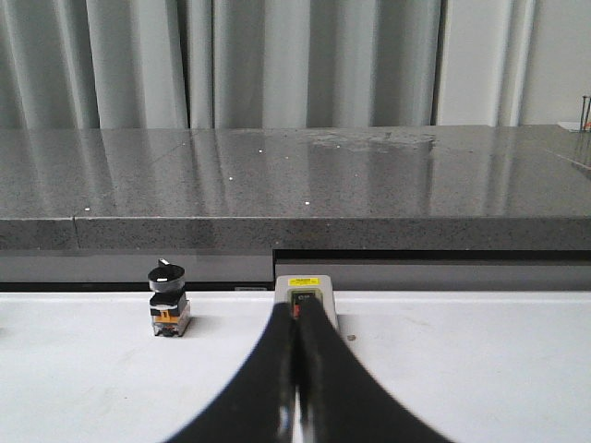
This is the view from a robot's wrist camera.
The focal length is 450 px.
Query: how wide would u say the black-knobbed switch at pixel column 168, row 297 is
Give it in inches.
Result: Maybe 1.4 inches.
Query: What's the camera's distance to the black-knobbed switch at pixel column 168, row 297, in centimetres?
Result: The black-knobbed switch at pixel column 168, row 297 sits about 44.4 centimetres away.
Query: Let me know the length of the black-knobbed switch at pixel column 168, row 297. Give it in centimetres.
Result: About 7.6 centimetres, I think.
